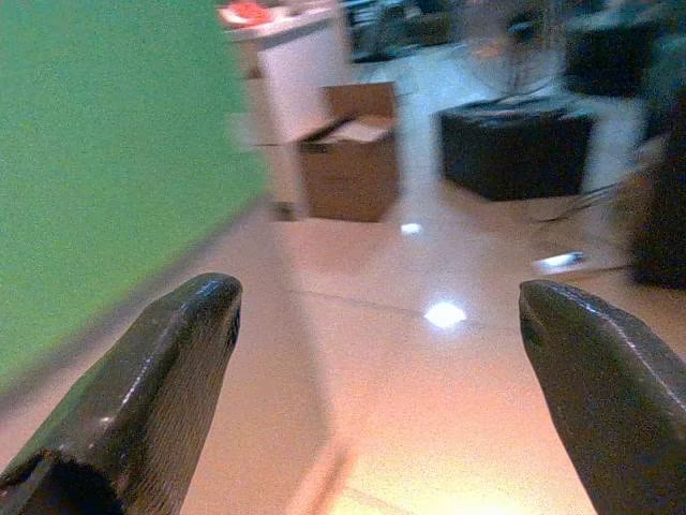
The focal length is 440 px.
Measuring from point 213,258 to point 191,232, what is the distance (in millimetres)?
46

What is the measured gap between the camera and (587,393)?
0.246 ft

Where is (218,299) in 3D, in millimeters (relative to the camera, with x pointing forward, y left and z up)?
(85, 25, -8)

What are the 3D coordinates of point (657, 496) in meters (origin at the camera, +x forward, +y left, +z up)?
(0.061, -0.043, -0.033)

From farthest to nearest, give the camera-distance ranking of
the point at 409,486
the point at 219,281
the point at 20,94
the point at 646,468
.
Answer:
1. the point at 409,486
2. the point at 20,94
3. the point at 219,281
4. the point at 646,468

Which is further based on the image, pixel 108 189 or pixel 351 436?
pixel 351 436

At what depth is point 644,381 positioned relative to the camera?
0.063 metres

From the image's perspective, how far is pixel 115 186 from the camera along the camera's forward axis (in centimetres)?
37.4

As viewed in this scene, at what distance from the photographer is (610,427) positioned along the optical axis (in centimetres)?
7.0

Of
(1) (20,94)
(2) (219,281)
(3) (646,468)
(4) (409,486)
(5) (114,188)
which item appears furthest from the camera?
(4) (409,486)

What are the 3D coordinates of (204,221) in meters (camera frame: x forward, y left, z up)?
(0.472, 0.153, 0.043)

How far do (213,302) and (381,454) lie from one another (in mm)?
857

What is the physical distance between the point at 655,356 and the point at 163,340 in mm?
76

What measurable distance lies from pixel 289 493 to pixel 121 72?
0.673 metres

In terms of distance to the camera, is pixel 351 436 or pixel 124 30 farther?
pixel 351 436

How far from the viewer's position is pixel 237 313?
0.101 metres

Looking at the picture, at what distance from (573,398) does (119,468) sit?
0.074m

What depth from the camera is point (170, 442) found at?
0.223 feet

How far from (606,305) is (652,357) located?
0.052ft

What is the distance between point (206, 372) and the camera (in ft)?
0.264

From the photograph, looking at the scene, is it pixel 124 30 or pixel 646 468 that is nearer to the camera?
pixel 646 468

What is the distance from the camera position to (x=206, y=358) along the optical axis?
80mm

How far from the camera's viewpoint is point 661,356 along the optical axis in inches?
2.62
